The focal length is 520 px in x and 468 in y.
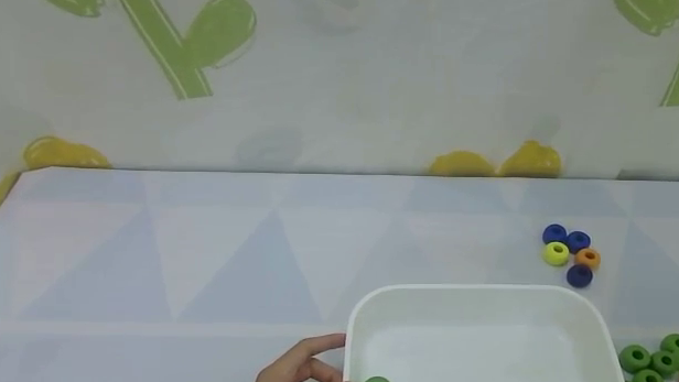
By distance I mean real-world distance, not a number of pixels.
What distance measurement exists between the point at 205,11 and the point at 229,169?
23.0 cm

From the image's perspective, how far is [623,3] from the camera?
1.691 ft

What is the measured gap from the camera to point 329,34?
1.893 ft

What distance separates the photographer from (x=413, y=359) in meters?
0.481

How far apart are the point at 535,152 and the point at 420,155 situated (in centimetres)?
15.7

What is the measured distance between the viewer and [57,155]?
28.52 inches

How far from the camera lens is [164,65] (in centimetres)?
61.6

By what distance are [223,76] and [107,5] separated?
127 mm

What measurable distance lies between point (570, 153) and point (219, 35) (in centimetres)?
46.5

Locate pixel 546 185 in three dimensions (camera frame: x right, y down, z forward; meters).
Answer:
(0.284, -0.008, 0.679)

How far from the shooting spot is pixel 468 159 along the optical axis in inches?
27.13

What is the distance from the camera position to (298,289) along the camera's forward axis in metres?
0.572

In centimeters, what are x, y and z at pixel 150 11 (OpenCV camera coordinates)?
(-18.5, -20.0, 56.8)

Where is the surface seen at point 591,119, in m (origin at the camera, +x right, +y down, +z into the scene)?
(0.325, -0.104, 0.631)

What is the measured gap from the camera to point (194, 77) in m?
0.627

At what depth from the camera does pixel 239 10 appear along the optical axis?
0.563m
